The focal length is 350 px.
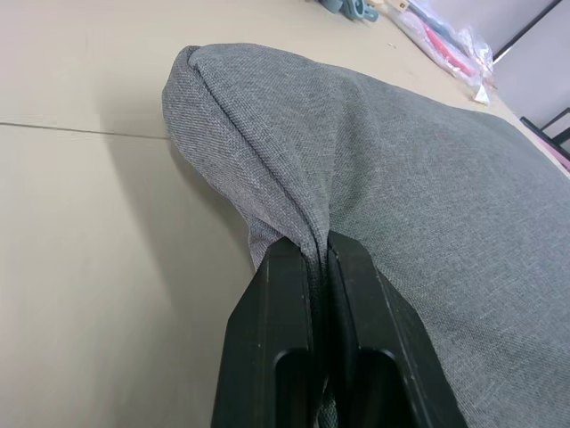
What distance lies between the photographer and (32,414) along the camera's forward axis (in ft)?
0.258

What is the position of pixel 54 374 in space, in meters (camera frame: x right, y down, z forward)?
(-0.055, 0.039, 0.085)

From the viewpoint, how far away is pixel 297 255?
75 millimetres

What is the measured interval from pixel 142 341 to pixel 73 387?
0.019 meters

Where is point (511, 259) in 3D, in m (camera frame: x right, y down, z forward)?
(0.079, 0.016, 0.119)

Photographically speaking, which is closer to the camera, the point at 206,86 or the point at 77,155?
the point at 206,86

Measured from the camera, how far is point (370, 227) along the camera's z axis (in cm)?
10.3

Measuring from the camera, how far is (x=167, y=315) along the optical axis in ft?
0.344

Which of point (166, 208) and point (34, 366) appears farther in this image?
point (166, 208)

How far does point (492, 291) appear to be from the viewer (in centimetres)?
10.6

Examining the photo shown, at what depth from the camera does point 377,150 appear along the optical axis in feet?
0.398

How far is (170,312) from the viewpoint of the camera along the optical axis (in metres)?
0.105

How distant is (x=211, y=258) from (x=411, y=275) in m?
0.066

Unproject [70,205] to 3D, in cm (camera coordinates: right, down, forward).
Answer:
(-6.8, -0.2, 11.2)

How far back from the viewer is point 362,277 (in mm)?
68

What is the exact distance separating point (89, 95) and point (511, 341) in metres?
0.174

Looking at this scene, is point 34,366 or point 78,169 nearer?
point 34,366

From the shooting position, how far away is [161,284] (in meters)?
0.110

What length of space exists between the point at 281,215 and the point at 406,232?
0.146 ft

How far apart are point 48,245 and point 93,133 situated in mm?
51

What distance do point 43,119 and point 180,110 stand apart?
66mm
